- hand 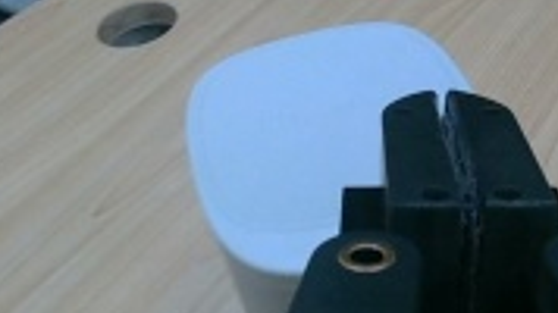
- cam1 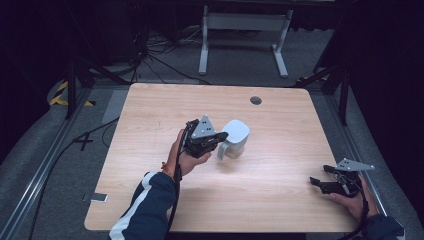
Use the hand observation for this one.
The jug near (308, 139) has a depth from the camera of fifteen centimetres.
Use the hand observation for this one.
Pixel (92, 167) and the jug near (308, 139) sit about twenty-three centimetres from each other.
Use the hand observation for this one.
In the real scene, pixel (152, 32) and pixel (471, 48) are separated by twenty centimetres, point to point.
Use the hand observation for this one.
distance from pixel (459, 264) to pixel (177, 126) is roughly thirty centimetres
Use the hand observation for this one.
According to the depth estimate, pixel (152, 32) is forty-four centimetres from the camera.
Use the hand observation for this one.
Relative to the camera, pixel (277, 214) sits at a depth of fourteen centimetres.
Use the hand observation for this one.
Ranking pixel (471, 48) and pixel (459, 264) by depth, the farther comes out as pixel (471, 48).
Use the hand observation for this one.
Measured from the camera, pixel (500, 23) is thirty-eight centimetres away.
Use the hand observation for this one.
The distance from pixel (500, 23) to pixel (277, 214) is twenty-nine centimetres.
